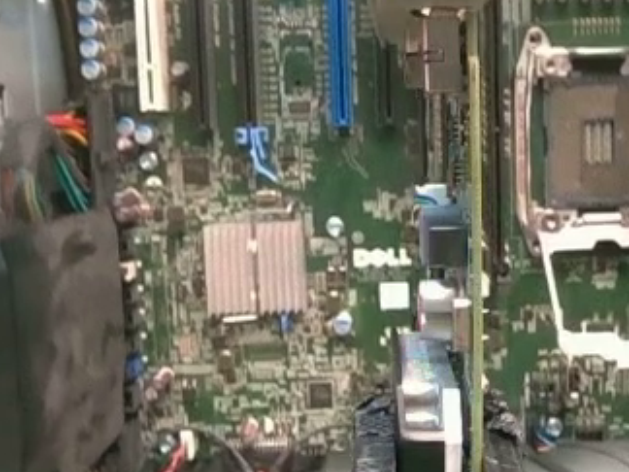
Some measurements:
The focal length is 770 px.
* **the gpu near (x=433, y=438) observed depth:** 125mm
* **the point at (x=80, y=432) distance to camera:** 294mm
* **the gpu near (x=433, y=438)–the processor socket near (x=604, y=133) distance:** 248mm
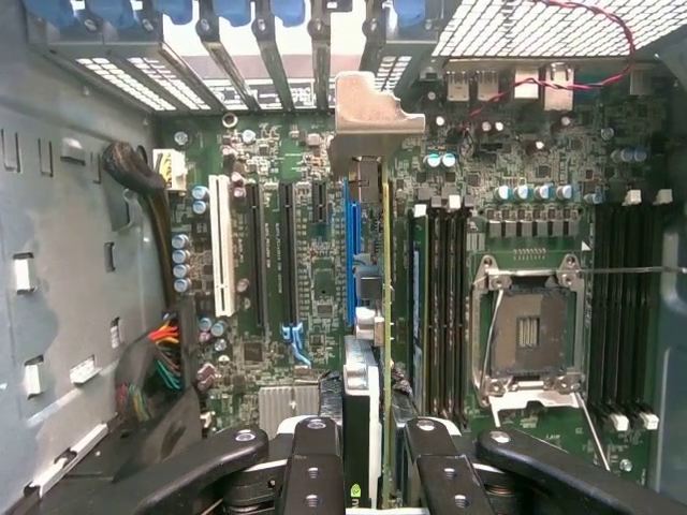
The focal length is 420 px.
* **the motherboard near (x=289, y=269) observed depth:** 264mm
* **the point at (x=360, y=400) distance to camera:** 124mm
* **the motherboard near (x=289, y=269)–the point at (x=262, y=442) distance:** 173mm
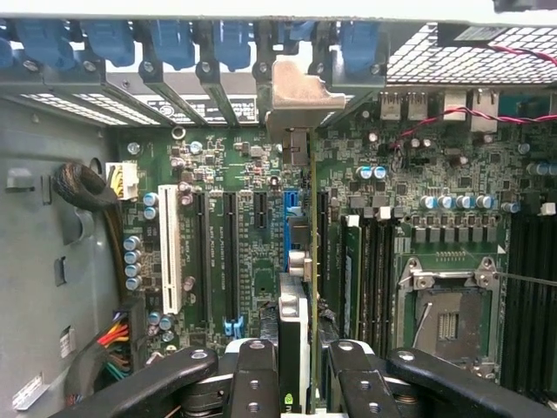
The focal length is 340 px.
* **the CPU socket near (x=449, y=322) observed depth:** 249mm
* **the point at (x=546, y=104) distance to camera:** 230mm
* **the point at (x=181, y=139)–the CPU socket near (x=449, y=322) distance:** 231mm
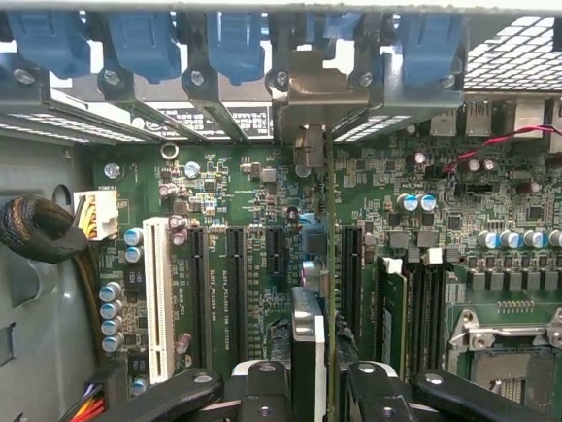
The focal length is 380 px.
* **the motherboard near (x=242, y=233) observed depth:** 204mm
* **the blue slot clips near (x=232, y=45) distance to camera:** 80mm
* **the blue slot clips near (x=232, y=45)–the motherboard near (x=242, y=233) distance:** 132mm
